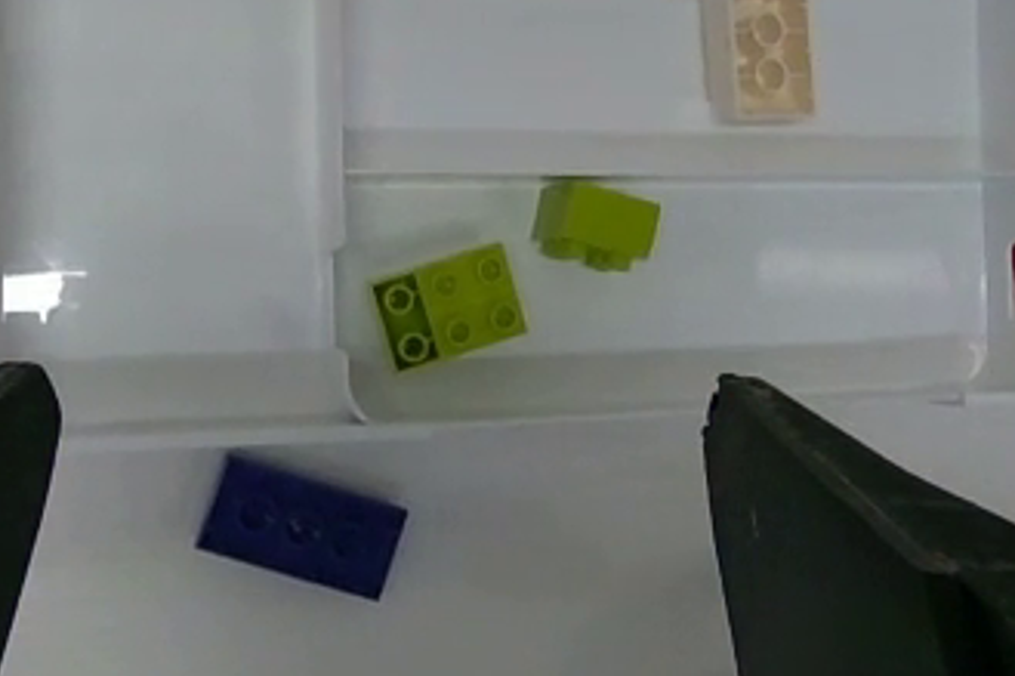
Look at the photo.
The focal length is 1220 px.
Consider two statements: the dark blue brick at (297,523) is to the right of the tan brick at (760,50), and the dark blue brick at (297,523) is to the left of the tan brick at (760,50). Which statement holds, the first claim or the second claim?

The second claim.

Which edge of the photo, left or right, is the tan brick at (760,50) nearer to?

Right.

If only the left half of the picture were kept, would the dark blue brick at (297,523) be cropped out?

No.

